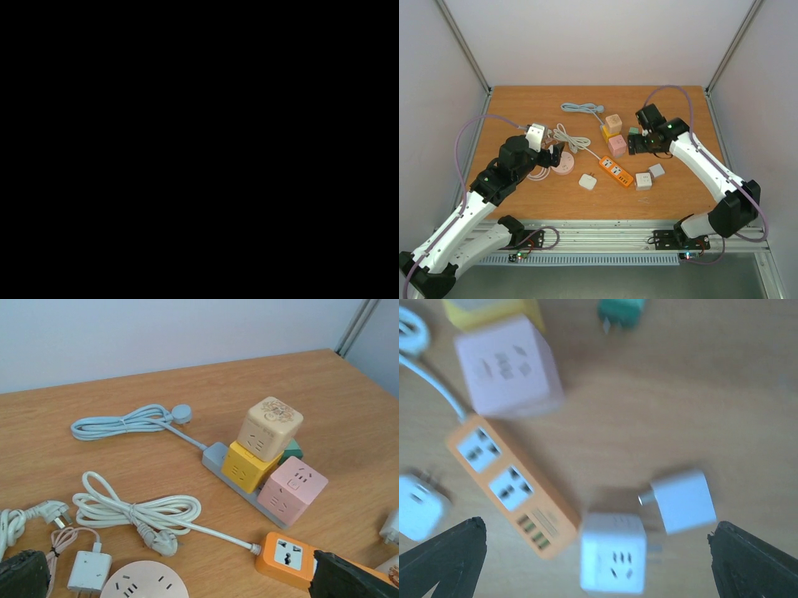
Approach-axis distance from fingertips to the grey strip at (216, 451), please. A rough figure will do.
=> 14 inches
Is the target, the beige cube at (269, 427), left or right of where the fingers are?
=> right
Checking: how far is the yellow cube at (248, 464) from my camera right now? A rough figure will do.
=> 15 inches
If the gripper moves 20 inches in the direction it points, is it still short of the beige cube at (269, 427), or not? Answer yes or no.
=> no
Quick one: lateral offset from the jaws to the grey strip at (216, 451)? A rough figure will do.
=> 2 inches to the right
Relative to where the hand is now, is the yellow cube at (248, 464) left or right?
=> right
